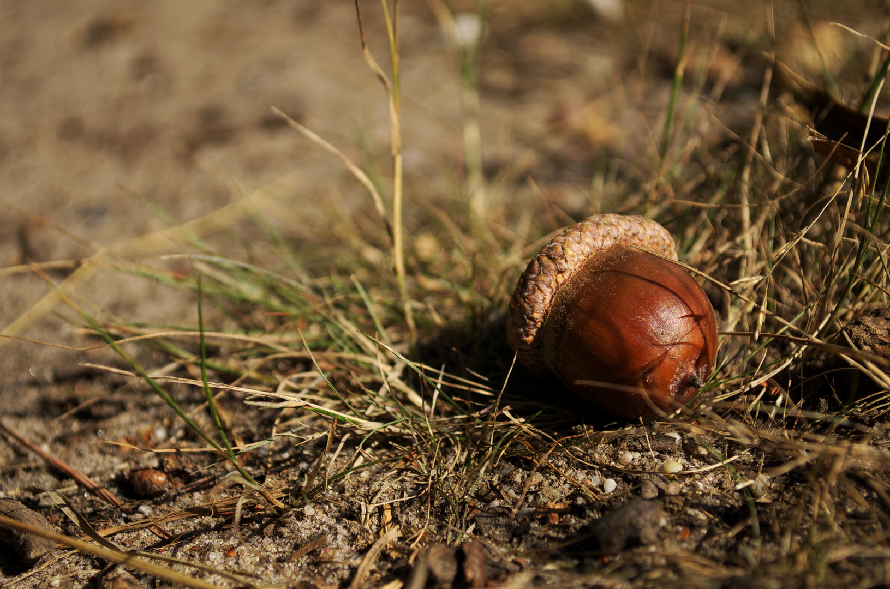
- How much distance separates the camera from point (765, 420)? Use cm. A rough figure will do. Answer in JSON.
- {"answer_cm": 8}
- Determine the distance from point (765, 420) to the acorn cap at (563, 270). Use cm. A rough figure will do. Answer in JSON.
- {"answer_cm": 3}
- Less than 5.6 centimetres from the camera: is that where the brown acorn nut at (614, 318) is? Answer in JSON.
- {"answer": false}
